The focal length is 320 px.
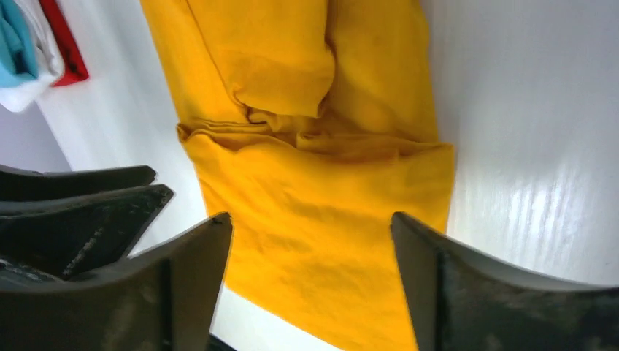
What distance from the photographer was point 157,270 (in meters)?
0.080

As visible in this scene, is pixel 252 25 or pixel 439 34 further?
pixel 252 25

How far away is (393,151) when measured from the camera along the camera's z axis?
0.553 ft

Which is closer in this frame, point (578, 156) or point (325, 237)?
point (578, 156)

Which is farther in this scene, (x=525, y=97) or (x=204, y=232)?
(x=525, y=97)

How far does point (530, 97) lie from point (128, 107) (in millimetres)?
375

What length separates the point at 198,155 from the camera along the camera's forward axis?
0.275 meters

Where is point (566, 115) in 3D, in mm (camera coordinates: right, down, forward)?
(104, -26, 127)

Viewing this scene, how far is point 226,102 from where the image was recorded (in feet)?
0.741

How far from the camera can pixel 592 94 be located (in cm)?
12.0

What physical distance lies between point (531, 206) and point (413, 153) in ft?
0.199

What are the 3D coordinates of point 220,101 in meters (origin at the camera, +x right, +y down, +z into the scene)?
(-0.068, -0.057, 0.230)

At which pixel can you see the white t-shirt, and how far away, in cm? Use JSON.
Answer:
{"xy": [28, 89], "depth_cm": 35.5}

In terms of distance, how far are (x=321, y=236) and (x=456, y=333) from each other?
150 mm

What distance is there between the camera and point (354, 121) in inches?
7.04

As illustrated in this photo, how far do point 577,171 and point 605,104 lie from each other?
2.9 cm

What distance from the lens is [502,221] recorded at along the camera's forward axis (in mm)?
162

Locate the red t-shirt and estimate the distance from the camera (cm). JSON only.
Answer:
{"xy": [67, 44], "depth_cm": 35.4}

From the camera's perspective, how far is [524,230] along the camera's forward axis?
6.22 inches
